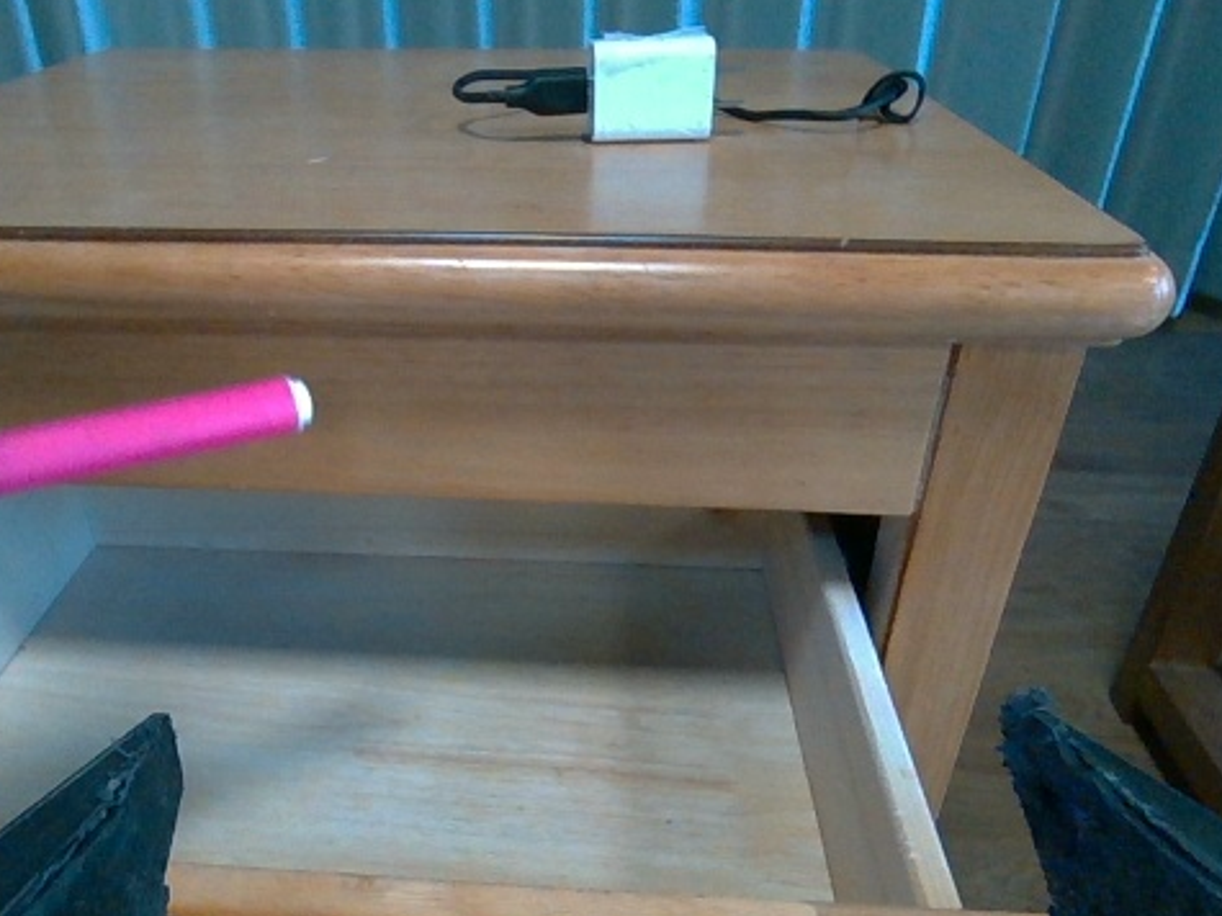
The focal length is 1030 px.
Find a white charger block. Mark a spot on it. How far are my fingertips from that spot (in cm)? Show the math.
Where the fingertips would meet: pixel (578, 742), depth ≈ 10.0 cm
White charger block: pixel (654, 81), depth ≈ 38.4 cm
Ahead = object depth - fingertip depth = 38.4 - 10.0 = 28.4 cm
Right of the fingertips ≈ 5.1 cm
Down from the fingertips ≈ -18.5 cm
Straight-line distance = √(ahead² + right² + down²) = √(28.4² + 5.1² + (-18.5)²) = 34.3 cm
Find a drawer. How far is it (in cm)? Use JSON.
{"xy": [556, 806], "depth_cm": 38.4}
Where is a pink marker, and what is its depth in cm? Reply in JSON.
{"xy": [14, 472], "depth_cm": 19.1}
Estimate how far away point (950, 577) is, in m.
0.35
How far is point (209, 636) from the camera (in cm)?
46.8
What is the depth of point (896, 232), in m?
0.29
